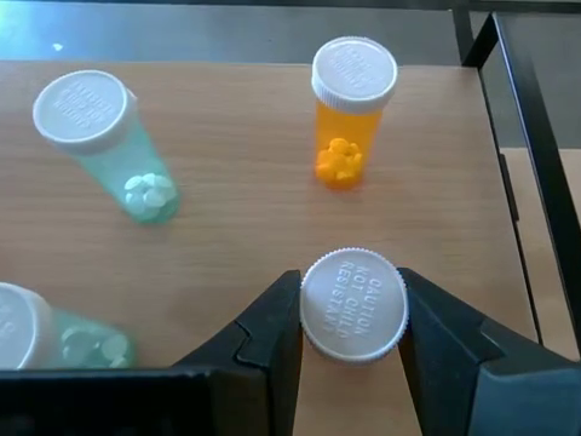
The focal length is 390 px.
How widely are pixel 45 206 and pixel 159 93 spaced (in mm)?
72

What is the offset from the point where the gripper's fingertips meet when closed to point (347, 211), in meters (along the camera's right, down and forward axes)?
(0.008, -0.022, 0.061)

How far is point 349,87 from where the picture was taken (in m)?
0.117

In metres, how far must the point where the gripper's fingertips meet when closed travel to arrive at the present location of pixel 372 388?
0.057

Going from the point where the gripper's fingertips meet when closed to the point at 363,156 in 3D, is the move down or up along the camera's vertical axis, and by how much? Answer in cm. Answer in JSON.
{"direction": "up", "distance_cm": 4.4}

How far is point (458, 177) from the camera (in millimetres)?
175

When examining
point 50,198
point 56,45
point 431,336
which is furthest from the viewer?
point 56,45

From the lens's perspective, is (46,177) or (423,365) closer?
(423,365)

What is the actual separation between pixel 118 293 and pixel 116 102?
0.255ft

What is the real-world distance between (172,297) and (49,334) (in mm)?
64

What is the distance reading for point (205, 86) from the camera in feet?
0.645

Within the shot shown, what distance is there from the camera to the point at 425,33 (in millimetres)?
1636

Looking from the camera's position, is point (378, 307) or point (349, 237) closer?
point (378, 307)

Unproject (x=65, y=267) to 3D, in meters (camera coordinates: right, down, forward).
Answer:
(-0.090, 0.020, 0.163)

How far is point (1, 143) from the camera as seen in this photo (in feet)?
0.612

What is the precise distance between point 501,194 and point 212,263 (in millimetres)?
130

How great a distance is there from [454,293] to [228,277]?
0.091 metres

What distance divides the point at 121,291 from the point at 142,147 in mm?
61

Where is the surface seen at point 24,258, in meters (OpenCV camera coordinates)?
(-0.107, 0.016, 0.165)

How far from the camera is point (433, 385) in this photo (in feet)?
0.249

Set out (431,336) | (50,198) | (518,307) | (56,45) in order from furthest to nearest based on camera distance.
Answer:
(56,45) → (50,198) → (518,307) → (431,336)

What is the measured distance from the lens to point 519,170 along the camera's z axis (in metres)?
0.344

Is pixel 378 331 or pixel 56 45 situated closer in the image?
pixel 378 331

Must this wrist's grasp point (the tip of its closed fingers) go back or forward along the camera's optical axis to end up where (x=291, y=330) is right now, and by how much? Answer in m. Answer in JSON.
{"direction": "back", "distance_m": 0.031}

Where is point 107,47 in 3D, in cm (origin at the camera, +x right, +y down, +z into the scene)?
(-71.5, -66.5, 157.5)

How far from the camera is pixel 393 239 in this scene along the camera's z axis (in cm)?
16.4

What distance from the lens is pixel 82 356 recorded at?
13.5cm
